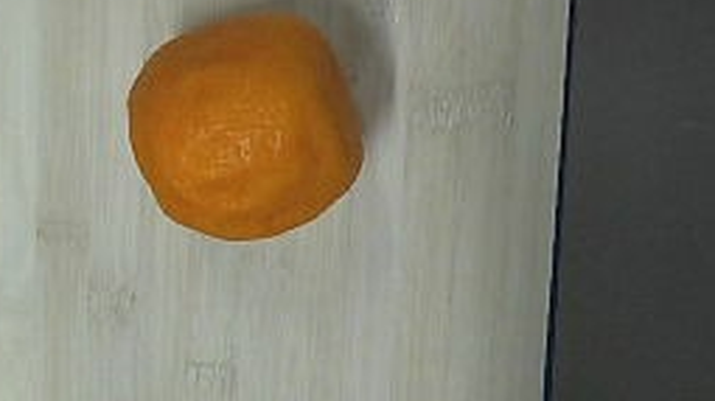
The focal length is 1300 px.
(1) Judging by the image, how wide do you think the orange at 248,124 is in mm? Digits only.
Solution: 75
